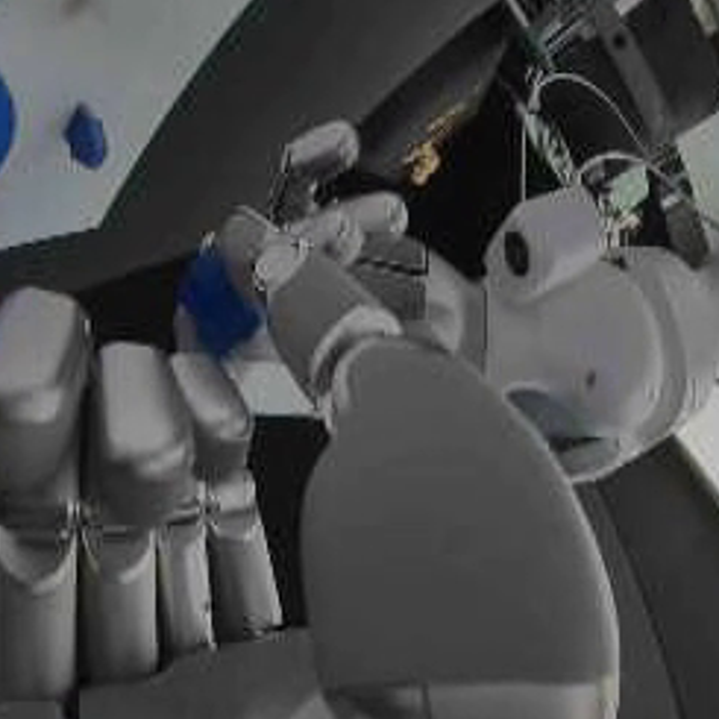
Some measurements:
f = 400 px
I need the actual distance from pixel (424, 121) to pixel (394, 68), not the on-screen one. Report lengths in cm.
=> approximately 98.2 cm
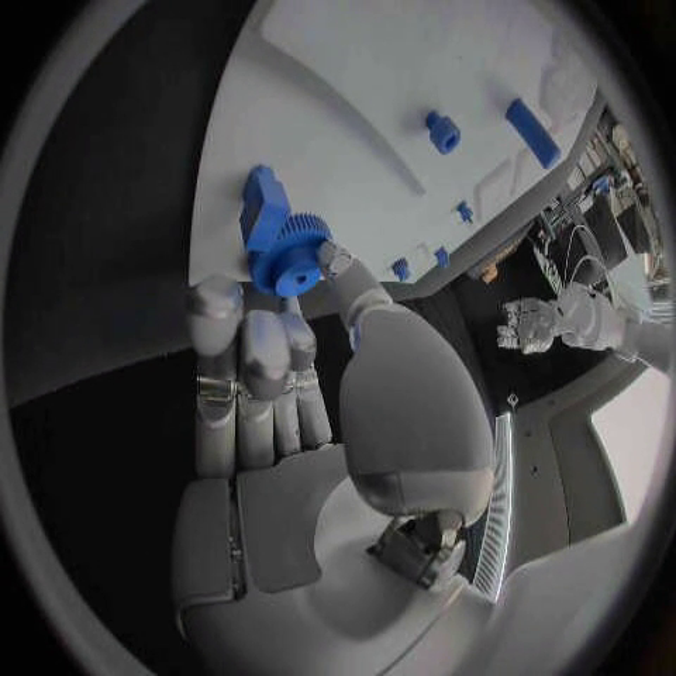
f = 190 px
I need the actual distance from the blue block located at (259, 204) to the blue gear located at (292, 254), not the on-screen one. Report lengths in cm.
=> approximately 4.9 cm
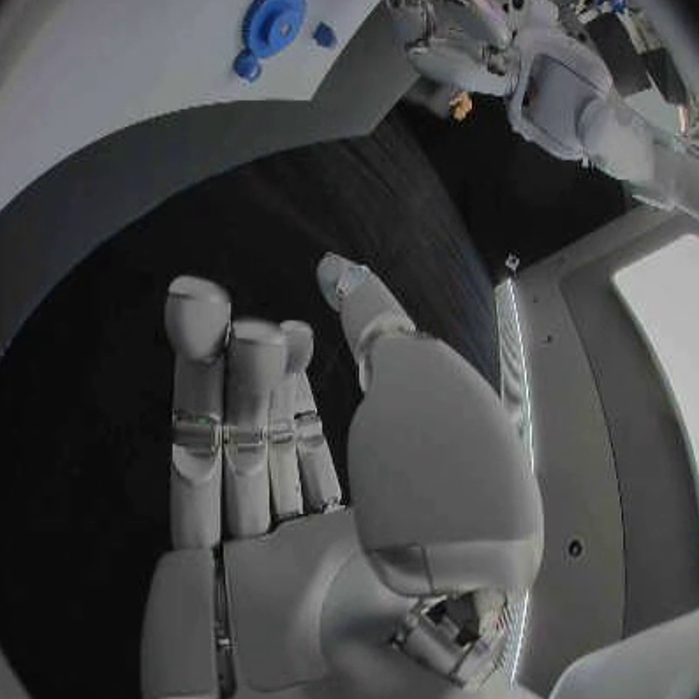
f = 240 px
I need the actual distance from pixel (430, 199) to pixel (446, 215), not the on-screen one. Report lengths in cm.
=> approximately 26.9 cm
